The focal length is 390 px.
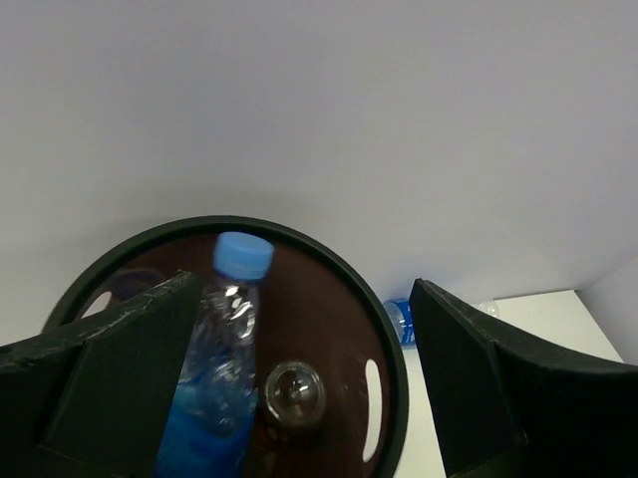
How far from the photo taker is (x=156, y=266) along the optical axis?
0.244 meters

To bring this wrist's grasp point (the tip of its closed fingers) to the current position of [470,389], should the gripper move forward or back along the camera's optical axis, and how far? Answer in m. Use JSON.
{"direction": "back", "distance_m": 0.059}

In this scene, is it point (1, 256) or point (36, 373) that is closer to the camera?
point (36, 373)

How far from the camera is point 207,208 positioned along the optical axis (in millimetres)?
287

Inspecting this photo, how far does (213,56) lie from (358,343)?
19.2 cm

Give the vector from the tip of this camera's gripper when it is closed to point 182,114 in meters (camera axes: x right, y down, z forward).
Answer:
(-0.070, -0.089, 0.069)

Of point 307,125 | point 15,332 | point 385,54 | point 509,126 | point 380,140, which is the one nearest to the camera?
point 385,54

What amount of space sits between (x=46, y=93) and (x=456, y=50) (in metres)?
0.224

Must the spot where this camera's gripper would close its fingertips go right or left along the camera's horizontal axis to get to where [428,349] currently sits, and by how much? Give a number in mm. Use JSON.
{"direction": "right", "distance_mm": 41}

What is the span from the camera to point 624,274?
2.297 feet

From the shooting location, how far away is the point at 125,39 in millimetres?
179

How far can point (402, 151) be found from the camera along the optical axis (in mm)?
294

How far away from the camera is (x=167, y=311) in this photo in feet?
0.402

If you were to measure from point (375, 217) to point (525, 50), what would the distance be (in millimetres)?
169

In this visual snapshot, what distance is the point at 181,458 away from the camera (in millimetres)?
211

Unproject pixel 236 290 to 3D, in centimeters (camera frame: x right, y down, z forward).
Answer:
(-5.4, 3.1, 25.9)

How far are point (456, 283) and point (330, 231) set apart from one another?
0.886 feet

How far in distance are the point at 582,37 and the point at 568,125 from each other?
89 millimetres

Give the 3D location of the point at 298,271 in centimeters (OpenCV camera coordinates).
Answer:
(-1.5, 2.0, 27.8)

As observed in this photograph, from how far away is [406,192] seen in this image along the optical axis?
0.339 meters

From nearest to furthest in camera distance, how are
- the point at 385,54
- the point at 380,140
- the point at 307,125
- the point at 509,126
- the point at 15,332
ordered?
the point at 385,54 < the point at 307,125 < the point at 380,140 < the point at 509,126 < the point at 15,332

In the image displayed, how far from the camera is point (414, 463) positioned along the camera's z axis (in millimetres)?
449

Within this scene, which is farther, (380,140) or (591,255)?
(591,255)

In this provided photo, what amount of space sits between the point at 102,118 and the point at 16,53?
0.043 meters

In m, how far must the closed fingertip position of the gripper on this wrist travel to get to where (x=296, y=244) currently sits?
0.119

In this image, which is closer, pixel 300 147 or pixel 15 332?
pixel 300 147

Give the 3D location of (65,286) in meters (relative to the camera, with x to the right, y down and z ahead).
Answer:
(-0.206, 0.035, 0.315)
